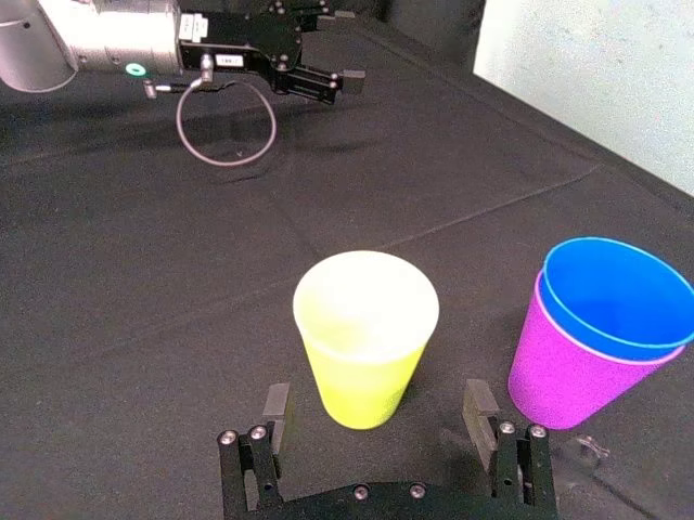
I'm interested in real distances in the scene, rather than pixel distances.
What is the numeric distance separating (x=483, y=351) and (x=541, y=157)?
26.3 centimetres

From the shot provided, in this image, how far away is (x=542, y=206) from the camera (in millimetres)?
378

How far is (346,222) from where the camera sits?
0.355m

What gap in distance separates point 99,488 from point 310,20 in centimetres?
38.4

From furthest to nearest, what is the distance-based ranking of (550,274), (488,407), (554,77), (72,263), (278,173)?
(554,77) → (278,173) → (72,263) → (550,274) → (488,407)

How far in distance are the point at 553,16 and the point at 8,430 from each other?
92.4 centimetres

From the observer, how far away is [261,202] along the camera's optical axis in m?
0.373

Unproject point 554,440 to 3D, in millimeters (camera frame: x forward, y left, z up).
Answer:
(227, -109, -93)

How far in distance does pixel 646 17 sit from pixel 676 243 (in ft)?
1.543

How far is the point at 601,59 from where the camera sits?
694 millimetres

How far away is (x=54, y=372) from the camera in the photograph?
25.1 centimetres

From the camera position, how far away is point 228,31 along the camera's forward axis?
0.342 m

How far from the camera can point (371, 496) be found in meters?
0.118

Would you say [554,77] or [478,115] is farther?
[554,77]

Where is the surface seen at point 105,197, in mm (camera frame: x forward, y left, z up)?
(372, 216, 61)

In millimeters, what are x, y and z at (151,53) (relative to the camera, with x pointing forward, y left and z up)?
(329, 155, 166)

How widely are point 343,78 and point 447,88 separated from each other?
259 mm

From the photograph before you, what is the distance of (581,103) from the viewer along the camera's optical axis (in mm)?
749

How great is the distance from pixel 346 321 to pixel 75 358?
0.172 metres

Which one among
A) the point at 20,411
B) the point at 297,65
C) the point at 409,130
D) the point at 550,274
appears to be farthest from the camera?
the point at 409,130

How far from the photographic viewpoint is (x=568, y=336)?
0.582 feet

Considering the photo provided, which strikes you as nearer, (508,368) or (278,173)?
(508,368)

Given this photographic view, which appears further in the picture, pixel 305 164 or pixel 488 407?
pixel 305 164
